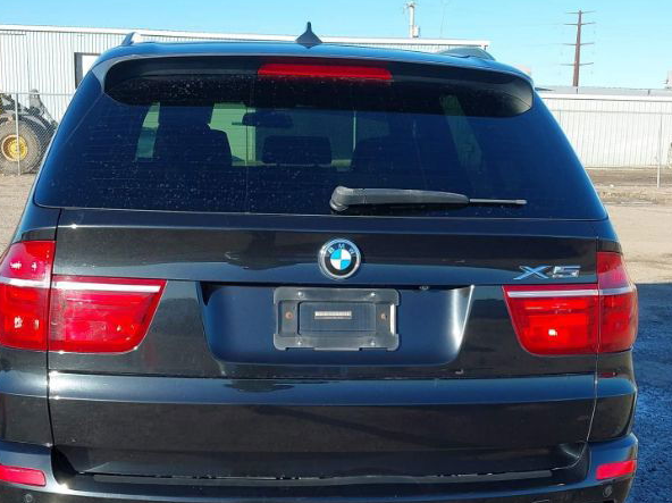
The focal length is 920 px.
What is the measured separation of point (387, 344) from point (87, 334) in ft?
2.65

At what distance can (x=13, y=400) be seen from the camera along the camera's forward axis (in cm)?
246

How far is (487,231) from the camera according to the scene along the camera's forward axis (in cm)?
259

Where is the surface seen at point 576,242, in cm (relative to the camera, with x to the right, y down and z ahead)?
(69, -2, 267)

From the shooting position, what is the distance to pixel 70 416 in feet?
7.96

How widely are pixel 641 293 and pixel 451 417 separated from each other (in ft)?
24.6

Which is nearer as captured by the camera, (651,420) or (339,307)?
(339,307)

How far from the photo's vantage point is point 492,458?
258 centimetres

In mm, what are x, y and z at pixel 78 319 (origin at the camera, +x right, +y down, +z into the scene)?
(-687, 182, 2438)

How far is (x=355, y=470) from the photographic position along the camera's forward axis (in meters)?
2.50

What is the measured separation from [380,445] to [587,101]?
148ft

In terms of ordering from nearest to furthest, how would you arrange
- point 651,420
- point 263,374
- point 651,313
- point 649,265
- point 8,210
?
point 263,374 → point 651,420 → point 651,313 → point 649,265 → point 8,210

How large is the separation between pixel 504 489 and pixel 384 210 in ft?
2.81

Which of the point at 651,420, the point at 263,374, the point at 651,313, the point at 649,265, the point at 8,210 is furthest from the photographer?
the point at 8,210

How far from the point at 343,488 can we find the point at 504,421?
488 millimetres

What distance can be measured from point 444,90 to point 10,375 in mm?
1572

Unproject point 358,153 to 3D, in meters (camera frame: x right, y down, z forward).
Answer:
(0.06, -0.28, 2.73)

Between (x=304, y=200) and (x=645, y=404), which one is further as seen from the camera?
(x=645, y=404)

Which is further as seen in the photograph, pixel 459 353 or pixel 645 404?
pixel 645 404

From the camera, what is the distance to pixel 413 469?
253 centimetres

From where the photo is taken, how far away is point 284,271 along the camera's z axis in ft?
8.02

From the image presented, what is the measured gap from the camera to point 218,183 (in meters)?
2.59

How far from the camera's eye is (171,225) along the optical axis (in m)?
2.45
